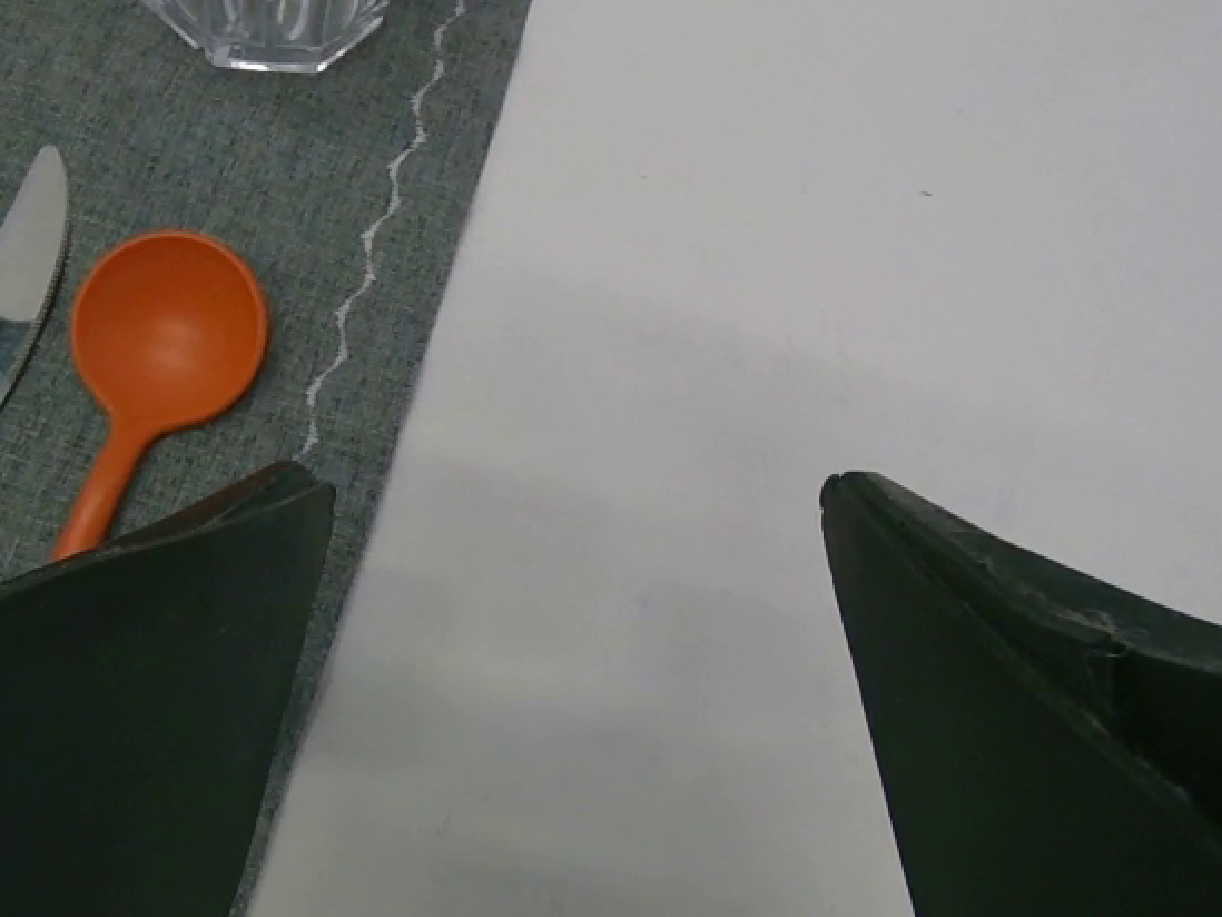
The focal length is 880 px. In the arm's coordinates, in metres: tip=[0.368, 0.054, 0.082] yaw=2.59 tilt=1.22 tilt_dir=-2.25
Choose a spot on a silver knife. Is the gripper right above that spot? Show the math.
Silver knife: pixel (3, 310)
Going straight down, the gripper lands at: (482, 547)
Gap right in the picture ≈ -0.111 m
Gap up in the picture ≈ 0.047 m
Picture right, in the arm's axes = (cos(yaw), sin(yaw)) = (cos(2.59), sin(2.59)) = (-0.852, 0.524)
Picture up, in the arm's axes = (-sin(yaw), cos(yaw)) = (-0.524, -0.852)
Move = gap right · picture right + gap up · picture up = -0.111 · (-0.852, 0.524) + 0.047 · (-0.524, -0.852) = (0.070, -0.098) m
Goal = tip + move = (0.368, 0.054) + (0.070, -0.098) = (0.438, -0.044) m
Length of the move = √(0.070² + (-0.098)²) = 0.120 m
Lined up (within 0.02 m)? 0.120 ≥ 0.02, so no
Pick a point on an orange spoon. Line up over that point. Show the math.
Orange spoon: pixel (172, 317)
Going straight down, the gripper lands at: (482, 547)
Gap right in the picture ≈ -0.075 m
Gap up in the picture ≈ 0.046 m
Picture right, in the arm's axes = (cos(yaw), sin(yaw)) = (cos(2.59), sin(2.59)) = (-0.852, 0.524)
Picture up, in the arm's axes = (-sin(yaw), cos(yaw)) = (-0.524, -0.852)
Move = gap right · picture right + gap up · picture up = -0.075 · (-0.852, 0.524) + 0.046 · (-0.524, -0.852) = (0.040, -0.078) m
Goal = tip + move = (0.368, 0.054) + (0.040, -0.078) = (0.408, -0.024) m
Length of the move = √(0.040² + (-0.078)²) = 0.088 m
Lined up before the move (within 0.02 m)? 0.088 ≥ 0.02, so no
